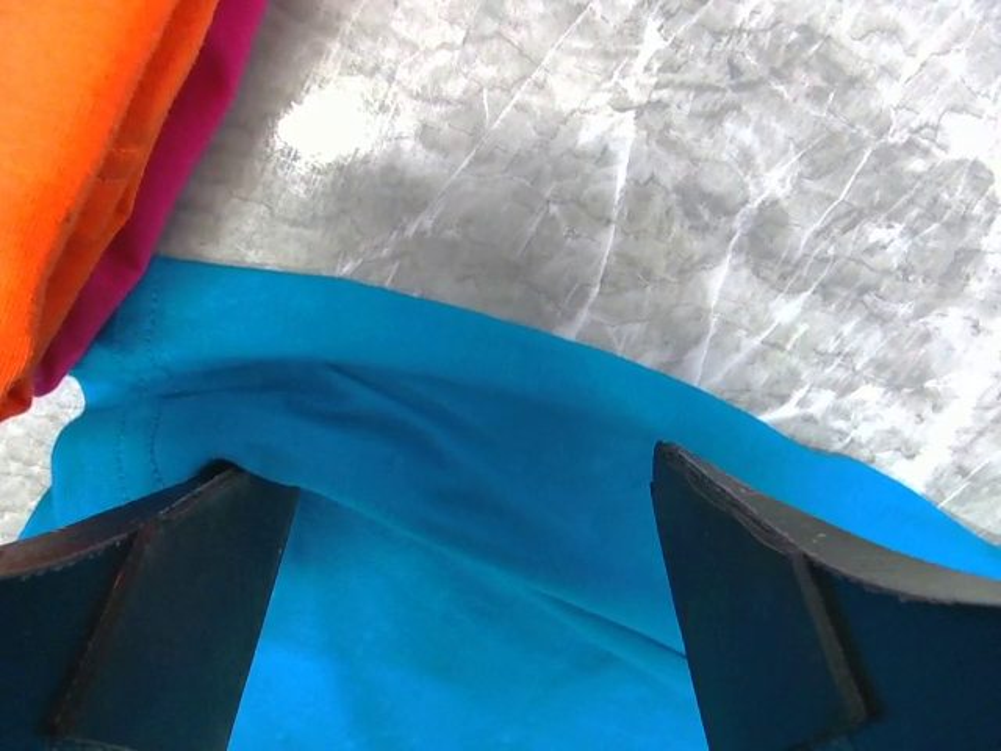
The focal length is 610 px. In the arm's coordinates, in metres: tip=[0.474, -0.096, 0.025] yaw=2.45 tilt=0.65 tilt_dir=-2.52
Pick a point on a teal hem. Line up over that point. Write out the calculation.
Teal hem: pixel (470, 471)
Going straight down, the gripper lands at: (469, 440)
Error right in the picture ≈ 0.001 m
Error up in the picture ≈ -0.009 m
Picture right, in the arm's axes = (cos(yaw), sin(yaw)) = (cos(2.45), sin(2.45)) = (-0.770, 0.638)
Picture up, in the arm's axes = (-sin(yaw), cos(yaw)) = (-0.638, -0.770)
Move = error right × picture right + error up × picture up = 0.001 × (-0.770, 0.638) + (-0.009) × (-0.638, -0.770) = (0.005, 0.008) m
Target = tip + move = (0.474, -0.096) + (0.005, 0.008) = (0.479, -0.088) m
Length of the move = √(0.005² + 0.008²) = 0.009 m
Lined up before moving (within 0.02 m)? 0.009 < 0.02, so yes
